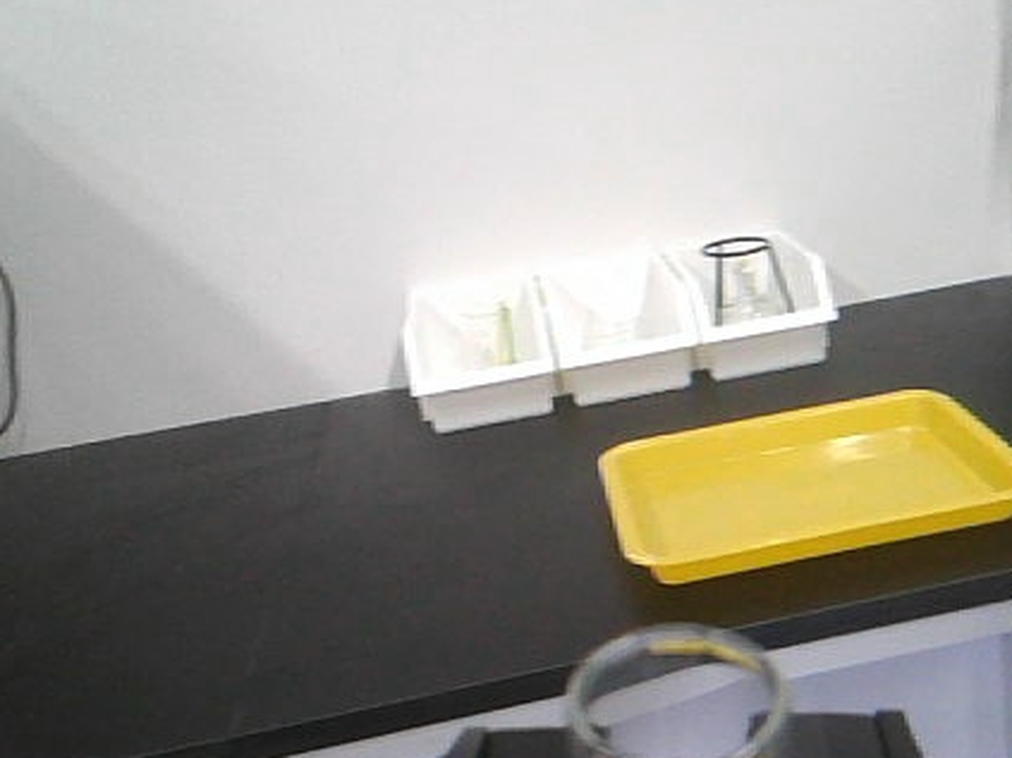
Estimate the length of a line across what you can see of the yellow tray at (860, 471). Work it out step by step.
Actual size ≈ 32.7 cm
Edges: (612, 520), (1007, 443)
Apparent size = √((1007 - 612)² + (520 - 443)²) = 402 px
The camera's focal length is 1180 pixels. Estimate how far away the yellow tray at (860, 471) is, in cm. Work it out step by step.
Distance from the camera = focal length · actual size / apparent size = 1180 · 32.7 / 402 = 96.0 cm
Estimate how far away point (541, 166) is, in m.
1.39
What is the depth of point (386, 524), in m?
1.07
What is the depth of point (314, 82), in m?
1.31
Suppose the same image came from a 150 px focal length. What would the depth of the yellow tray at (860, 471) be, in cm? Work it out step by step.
Distance from the camera = focal length · actual size / apparent size = 150 · 32.7 / 402 = 12.2 cm
